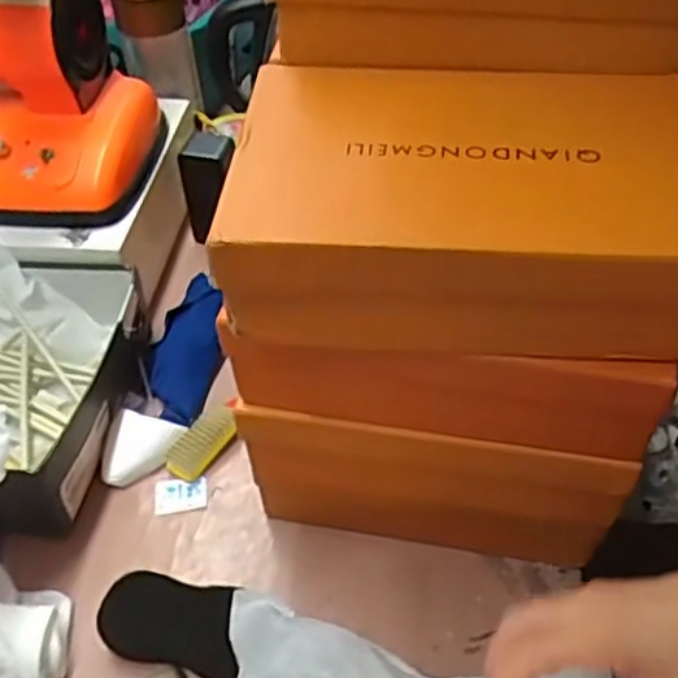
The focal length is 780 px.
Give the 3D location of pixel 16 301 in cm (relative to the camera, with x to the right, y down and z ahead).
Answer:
(-31.9, -3.7, 80.6)

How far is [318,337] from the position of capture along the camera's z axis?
0.477 m

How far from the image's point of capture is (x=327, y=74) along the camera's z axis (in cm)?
51.9

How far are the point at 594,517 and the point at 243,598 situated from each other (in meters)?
0.270

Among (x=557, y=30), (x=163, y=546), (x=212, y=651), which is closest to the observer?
(x=557, y=30)

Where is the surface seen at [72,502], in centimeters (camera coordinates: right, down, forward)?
(-22.4, 13.8, 68.5)

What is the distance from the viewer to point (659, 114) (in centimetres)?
51.4

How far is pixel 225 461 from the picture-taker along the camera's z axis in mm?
743

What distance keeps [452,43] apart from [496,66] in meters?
0.034

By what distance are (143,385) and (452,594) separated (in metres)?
0.378

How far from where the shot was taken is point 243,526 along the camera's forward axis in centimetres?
70.7

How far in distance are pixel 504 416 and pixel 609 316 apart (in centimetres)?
10.7

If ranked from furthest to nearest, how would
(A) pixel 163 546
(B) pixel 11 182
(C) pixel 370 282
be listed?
(B) pixel 11 182 > (A) pixel 163 546 > (C) pixel 370 282

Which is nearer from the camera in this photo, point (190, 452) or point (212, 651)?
point (212, 651)

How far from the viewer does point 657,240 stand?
59.2 centimetres

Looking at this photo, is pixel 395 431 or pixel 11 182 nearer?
pixel 395 431

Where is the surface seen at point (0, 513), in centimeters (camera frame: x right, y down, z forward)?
(-28.3, 14.6, 68.6)

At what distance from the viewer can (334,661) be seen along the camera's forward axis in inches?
20.41

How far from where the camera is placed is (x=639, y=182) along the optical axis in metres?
0.556

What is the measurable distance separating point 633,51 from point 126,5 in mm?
627

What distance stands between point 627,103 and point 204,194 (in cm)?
52.4

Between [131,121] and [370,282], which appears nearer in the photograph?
[370,282]

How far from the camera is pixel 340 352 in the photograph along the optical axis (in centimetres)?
48.6
